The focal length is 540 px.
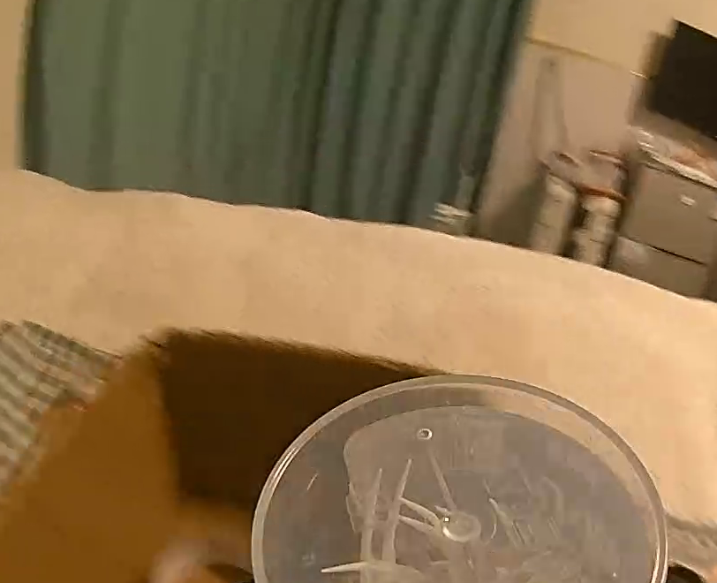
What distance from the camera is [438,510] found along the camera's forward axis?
7.7 centimetres

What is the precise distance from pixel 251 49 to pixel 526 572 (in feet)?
6.628

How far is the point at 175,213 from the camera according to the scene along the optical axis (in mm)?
731

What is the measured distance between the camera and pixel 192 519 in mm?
365

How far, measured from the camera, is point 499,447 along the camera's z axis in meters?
0.083

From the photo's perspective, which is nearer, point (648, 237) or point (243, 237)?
point (243, 237)

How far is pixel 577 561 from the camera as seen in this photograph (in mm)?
66

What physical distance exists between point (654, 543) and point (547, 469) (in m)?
0.021

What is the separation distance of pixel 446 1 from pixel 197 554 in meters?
2.287

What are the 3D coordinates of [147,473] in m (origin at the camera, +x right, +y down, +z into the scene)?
(-0.144, 0.112, 0.328)

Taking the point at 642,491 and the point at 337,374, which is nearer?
the point at 642,491

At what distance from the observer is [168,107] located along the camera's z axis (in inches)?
56.78

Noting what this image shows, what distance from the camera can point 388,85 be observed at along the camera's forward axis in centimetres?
227.0

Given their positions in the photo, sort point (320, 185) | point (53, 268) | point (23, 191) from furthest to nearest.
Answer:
point (320, 185), point (23, 191), point (53, 268)

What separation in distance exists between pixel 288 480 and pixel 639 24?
7.771ft

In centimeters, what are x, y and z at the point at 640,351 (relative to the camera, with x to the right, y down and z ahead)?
(31.2, 5.9, 54.5)

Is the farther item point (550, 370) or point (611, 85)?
point (611, 85)

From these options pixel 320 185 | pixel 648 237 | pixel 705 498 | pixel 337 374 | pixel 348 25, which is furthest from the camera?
pixel 320 185

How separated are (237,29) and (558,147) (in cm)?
134.3

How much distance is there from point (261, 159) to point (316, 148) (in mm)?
309

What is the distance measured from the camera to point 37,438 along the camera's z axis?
401mm

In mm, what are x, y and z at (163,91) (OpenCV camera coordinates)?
(-556, -572, 1392)

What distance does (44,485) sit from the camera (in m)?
0.225
